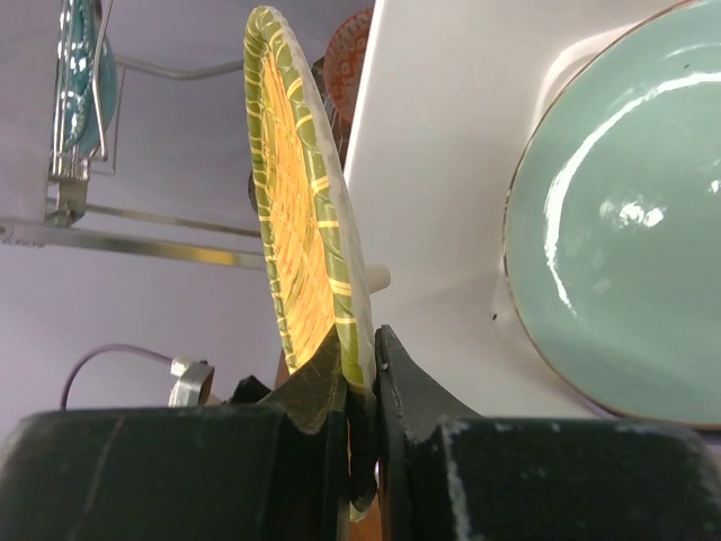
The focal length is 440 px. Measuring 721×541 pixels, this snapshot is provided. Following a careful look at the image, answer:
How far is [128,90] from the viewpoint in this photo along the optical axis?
2.051 ft

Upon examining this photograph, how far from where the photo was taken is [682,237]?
0.217 metres

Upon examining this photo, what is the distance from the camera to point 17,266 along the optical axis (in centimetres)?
64.0

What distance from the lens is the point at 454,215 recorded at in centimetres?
34.1

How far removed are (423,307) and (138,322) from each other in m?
0.591

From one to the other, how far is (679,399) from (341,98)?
0.375 m

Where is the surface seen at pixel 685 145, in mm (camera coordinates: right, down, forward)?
(155, -65, 215)

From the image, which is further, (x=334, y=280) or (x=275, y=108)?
(x=275, y=108)

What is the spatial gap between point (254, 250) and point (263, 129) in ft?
1.937

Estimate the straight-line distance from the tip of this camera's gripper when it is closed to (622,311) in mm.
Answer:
166

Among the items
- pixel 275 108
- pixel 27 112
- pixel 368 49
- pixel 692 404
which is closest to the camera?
pixel 275 108

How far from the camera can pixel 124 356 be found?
29.56 inches

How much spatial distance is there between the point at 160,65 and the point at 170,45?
0.032m

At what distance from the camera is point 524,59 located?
331mm

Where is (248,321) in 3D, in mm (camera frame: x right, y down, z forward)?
(-226, 83, 829)

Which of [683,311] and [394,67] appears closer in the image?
[683,311]

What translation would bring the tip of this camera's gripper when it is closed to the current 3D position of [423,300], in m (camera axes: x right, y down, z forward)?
(0.042, 0.000, 0.191)

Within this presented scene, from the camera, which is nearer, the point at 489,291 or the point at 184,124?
the point at 489,291

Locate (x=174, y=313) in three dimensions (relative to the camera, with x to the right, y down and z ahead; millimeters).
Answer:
(-338, 63, 764)

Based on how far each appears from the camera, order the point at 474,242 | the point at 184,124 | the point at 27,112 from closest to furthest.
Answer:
the point at 27,112 → the point at 474,242 → the point at 184,124

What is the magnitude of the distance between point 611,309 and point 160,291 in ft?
2.277

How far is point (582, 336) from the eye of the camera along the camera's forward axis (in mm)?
255

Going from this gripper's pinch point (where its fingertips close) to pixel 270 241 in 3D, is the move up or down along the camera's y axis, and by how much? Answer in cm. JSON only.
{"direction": "up", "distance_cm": 3.7}

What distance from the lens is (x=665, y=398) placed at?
21.7 cm

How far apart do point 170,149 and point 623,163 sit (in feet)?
2.088

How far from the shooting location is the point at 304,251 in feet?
0.595

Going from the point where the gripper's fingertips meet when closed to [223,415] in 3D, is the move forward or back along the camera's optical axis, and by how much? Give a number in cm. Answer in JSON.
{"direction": "back", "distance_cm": 11.6}
